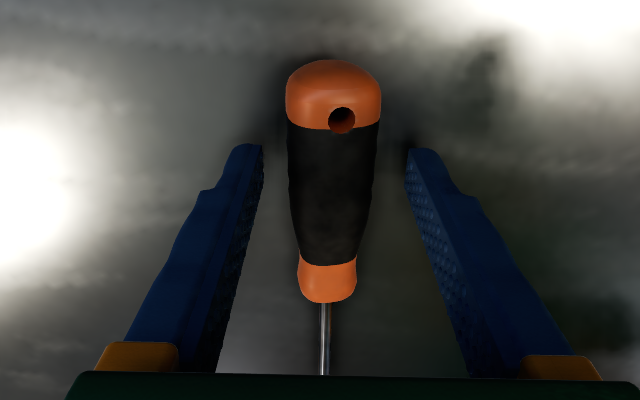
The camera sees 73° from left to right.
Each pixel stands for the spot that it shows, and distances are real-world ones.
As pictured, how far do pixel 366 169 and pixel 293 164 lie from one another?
26 mm

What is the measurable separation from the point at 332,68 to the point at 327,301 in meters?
0.099

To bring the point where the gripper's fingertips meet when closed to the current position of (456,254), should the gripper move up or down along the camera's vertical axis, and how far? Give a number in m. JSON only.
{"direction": "down", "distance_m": 0.027}

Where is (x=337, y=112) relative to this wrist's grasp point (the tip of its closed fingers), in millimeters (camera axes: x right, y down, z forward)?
(1, -18, -15)

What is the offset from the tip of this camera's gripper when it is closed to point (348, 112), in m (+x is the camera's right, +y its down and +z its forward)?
(0.004, -0.016, -0.022)

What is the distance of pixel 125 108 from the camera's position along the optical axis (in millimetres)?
168

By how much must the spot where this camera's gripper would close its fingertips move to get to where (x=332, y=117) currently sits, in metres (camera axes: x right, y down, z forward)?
(-0.001, -0.016, -0.017)

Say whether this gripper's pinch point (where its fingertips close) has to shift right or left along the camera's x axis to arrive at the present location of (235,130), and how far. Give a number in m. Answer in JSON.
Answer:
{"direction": "left", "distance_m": 0.040}

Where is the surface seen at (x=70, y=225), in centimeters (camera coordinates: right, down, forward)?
(-11.4, 1.2, 19.6)

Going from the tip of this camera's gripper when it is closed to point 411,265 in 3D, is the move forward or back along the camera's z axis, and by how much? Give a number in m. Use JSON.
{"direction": "forward", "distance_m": 0.038}

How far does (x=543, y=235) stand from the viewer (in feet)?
0.644

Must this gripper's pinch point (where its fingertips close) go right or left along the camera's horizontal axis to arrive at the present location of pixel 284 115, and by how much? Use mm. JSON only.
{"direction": "left", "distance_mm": 20}

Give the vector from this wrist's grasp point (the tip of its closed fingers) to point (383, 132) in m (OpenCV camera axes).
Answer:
(0.020, -0.014, 0.005)

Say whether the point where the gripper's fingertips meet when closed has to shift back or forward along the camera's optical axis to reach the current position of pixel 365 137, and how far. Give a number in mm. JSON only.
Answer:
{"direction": "back", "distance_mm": 25}

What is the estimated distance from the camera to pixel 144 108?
0.168m

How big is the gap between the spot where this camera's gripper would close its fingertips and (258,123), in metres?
0.035

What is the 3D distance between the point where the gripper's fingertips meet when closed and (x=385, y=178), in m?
0.027

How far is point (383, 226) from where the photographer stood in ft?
0.638

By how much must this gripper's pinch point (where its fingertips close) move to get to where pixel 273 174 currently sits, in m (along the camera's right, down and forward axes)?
(-0.025, 0.003, 0.014)
